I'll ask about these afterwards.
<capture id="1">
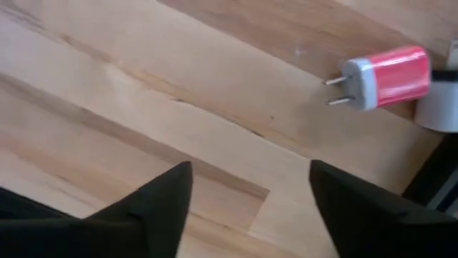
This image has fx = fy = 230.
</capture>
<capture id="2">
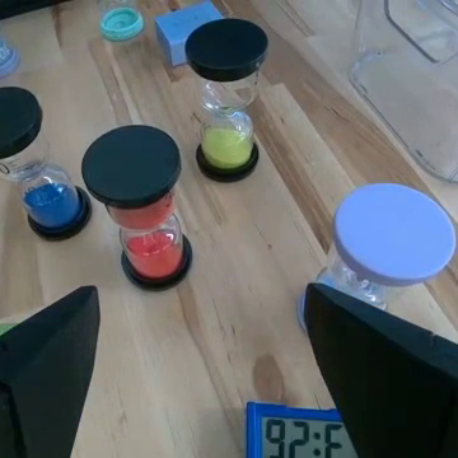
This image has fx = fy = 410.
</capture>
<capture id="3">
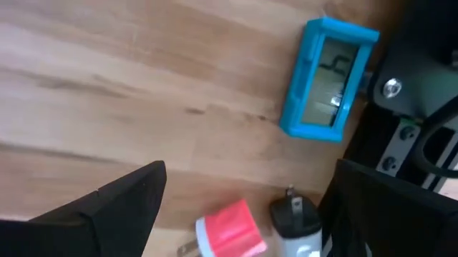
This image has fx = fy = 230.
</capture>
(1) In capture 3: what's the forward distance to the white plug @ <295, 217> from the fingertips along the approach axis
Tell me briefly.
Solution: 2.0 cm forward.
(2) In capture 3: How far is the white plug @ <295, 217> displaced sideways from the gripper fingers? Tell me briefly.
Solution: Just about 2.8 cm right.
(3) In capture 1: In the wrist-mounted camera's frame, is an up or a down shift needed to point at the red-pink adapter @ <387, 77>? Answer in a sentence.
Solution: Move up in the image.
